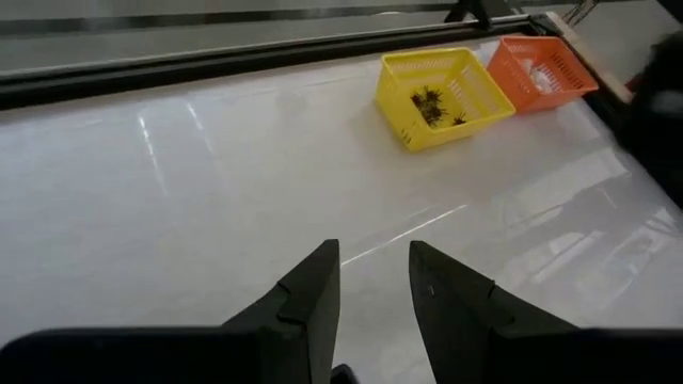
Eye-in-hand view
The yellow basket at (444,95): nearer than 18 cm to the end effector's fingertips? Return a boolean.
False
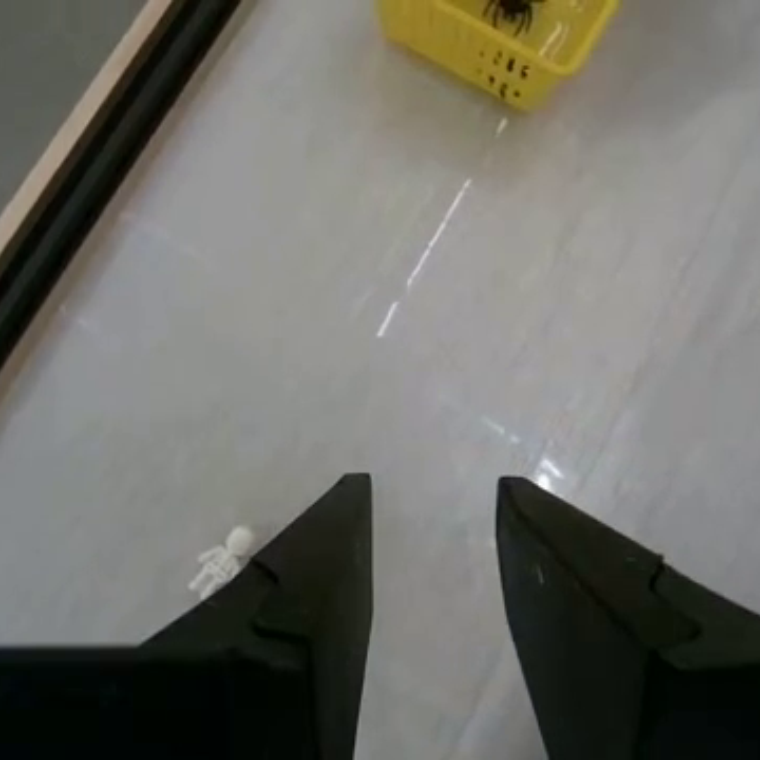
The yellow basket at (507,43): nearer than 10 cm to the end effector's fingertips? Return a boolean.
False
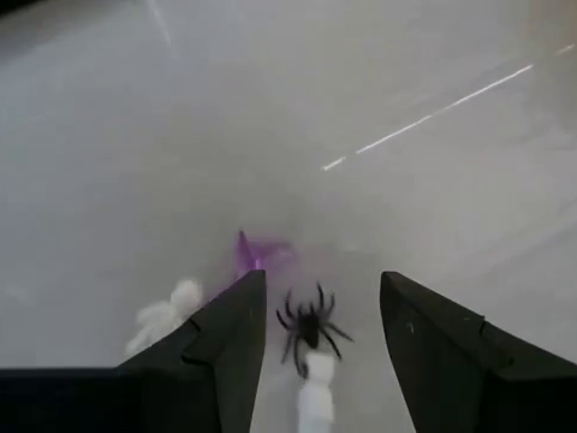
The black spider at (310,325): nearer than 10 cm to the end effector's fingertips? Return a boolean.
True
